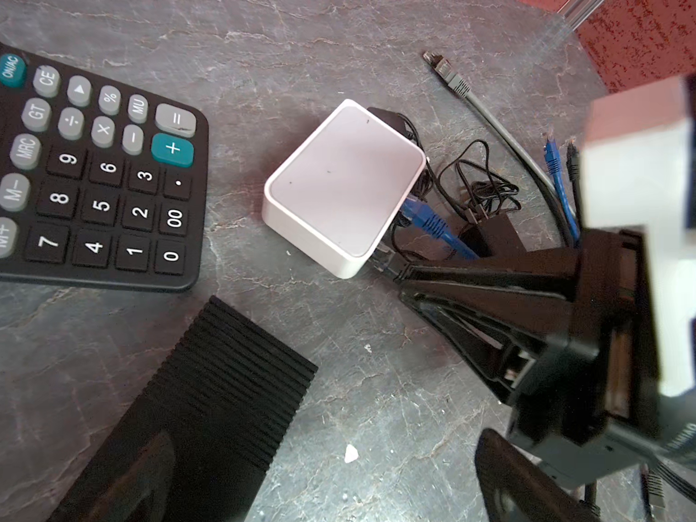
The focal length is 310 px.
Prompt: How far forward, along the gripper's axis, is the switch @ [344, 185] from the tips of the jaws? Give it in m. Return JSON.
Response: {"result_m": 0.126}

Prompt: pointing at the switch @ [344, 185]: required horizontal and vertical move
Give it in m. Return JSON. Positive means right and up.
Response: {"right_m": 0.015, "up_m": 0.048}

